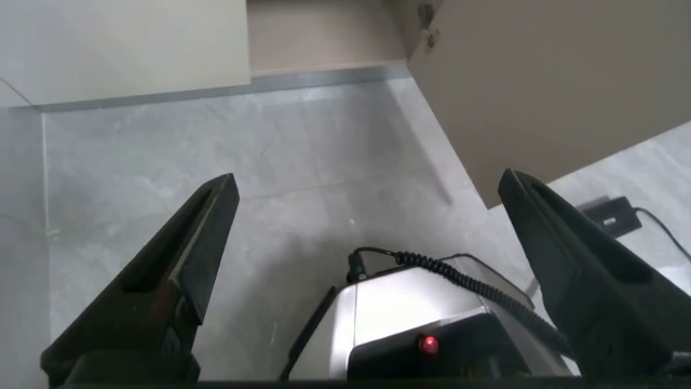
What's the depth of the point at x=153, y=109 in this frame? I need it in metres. 0.782m
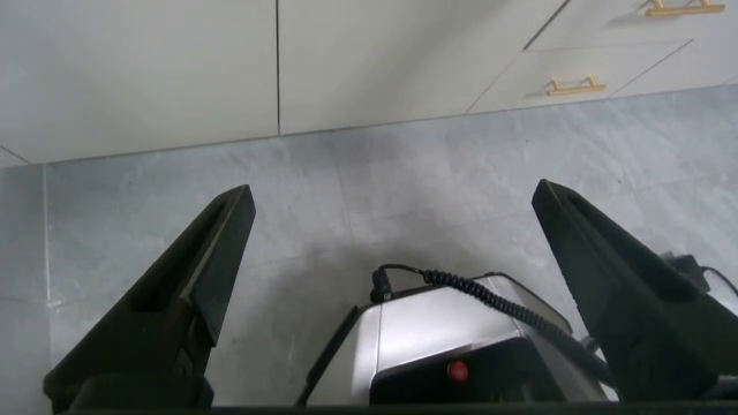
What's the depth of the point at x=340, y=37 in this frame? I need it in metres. 0.459m
